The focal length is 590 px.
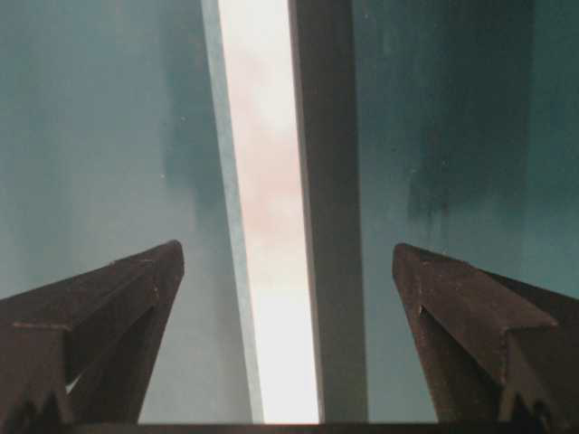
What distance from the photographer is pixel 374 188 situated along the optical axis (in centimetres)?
17.8

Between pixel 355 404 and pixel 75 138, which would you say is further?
pixel 355 404

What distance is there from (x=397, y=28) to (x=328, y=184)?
0.048 meters

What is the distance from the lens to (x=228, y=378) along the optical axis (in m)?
0.205

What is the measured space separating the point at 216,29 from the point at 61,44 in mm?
45

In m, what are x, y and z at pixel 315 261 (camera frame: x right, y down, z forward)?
(0.009, 0.012, 0.187)

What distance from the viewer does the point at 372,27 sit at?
0.537 ft

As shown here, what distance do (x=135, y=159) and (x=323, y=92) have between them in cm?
6.0

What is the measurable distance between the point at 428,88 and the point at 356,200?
39 mm

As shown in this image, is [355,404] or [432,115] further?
[355,404]

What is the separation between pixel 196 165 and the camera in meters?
0.179

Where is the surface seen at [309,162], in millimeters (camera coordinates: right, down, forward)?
(7, -19, 175)

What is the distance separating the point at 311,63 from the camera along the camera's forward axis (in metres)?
0.167

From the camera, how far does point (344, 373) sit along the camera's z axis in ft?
0.660

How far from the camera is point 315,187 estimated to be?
0.583 ft

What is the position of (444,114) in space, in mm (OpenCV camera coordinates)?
(46, -32, 171)

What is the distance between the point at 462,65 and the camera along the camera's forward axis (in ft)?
0.545

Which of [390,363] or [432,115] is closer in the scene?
[432,115]

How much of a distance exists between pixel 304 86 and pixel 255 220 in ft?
0.134

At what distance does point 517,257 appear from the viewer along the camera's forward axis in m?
0.185

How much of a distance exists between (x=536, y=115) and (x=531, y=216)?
0.102 feet
